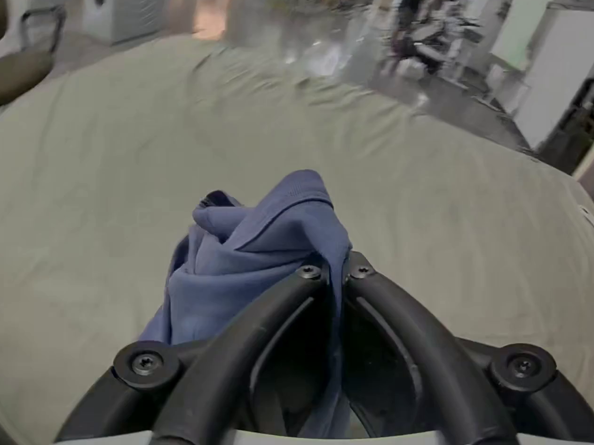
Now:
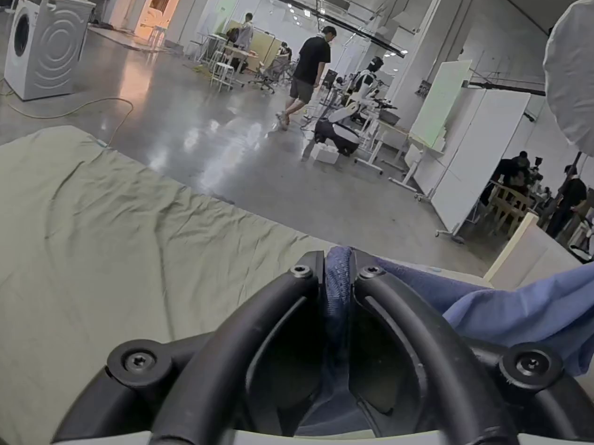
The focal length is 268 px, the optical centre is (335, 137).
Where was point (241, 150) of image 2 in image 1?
[331, 67]
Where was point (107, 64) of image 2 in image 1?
[181, 8]
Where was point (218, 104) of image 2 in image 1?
[297, 32]
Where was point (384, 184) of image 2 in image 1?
[468, 102]
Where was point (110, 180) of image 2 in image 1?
[239, 65]
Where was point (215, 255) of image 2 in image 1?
[353, 117]
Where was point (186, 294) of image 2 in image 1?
[336, 143]
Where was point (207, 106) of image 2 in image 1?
[291, 31]
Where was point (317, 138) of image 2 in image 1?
[402, 57]
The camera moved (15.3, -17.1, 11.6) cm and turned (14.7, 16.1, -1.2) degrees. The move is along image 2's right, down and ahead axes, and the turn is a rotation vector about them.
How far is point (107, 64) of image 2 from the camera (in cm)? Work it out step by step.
Same point in image 1: (181, 8)
Lens distortion: too large to triangulate
Depth by eye ≈ 294.5 cm
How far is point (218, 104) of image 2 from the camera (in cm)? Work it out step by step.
Same point in image 1: (297, 32)
Lens distortion: too large to triangulate
Depth by eye ≈ 372.1 cm
